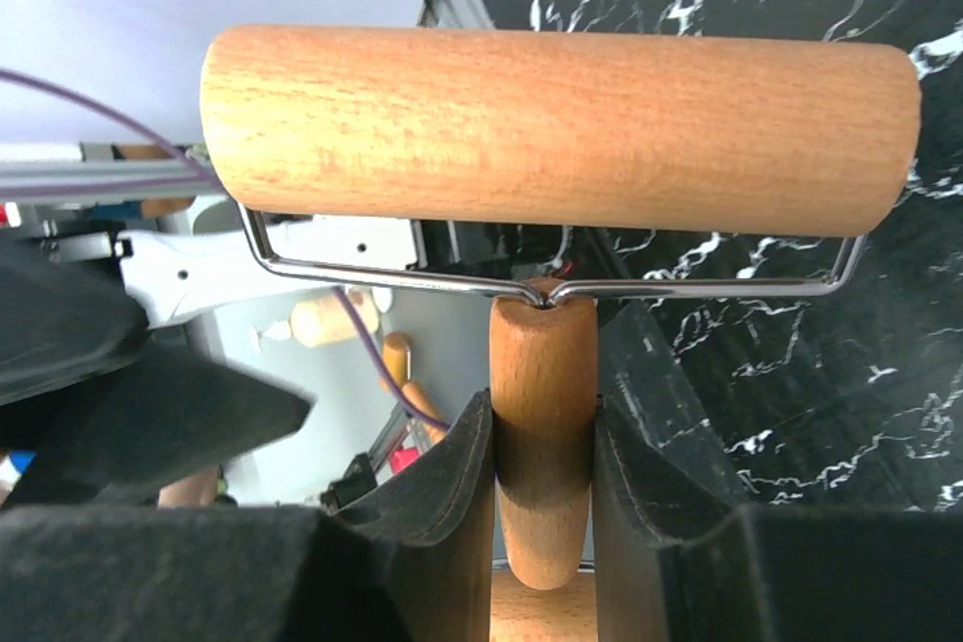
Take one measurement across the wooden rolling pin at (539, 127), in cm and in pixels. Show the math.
True size ≈ 10.5 cm
Edges: (202, 114), (915, 142)
Size in the image = √((915 − 202)² + (142 − 114)²) = 714 px
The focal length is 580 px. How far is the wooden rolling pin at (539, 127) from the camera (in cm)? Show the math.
Depth = focal length × true size ÷ size in the image = 580 × 10.5 ÷ 714 = 8.5 cm
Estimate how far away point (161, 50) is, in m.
0.545
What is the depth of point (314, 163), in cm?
8.7
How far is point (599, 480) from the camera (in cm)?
10.9
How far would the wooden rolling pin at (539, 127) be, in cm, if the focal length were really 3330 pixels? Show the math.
Depth = focal length × true size ÷ size in the image = 3330 × 10.5 ÷ 714 = 49.0 cm
